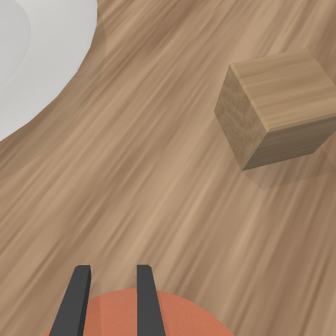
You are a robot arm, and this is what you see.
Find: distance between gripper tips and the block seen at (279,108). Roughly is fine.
9 cm
